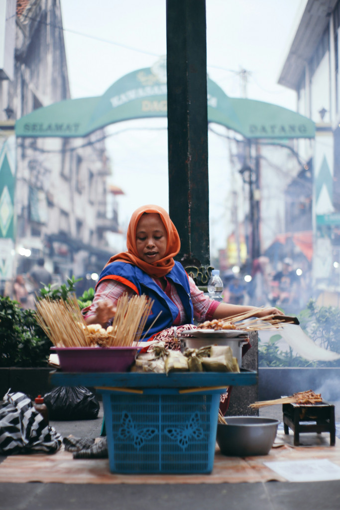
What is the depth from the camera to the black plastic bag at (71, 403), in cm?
357.0
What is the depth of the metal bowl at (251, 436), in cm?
232.0
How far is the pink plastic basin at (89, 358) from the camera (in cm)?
199.6
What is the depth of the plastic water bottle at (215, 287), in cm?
361.7
